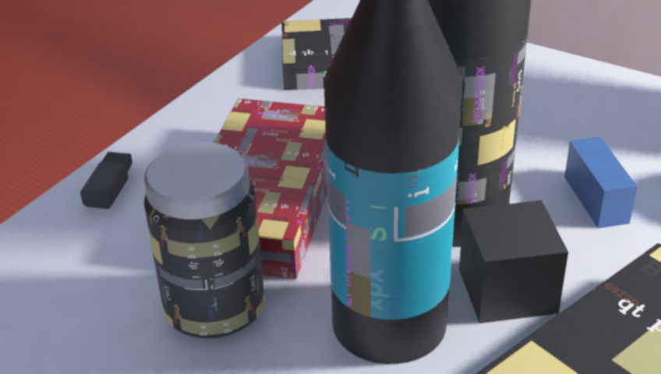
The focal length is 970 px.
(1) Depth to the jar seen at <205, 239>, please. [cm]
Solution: 57.8cm
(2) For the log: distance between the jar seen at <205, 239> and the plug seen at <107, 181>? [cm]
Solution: 20.0cm
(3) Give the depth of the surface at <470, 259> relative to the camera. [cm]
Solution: 64.4cm
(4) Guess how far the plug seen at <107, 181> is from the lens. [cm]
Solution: 74.9cm
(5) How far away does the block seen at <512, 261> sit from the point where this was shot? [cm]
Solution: 61.0cm
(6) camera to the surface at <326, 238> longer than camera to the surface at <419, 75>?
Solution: yes
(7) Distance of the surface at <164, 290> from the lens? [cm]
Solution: 61.8cm
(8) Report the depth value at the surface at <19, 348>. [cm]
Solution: 63.3cm
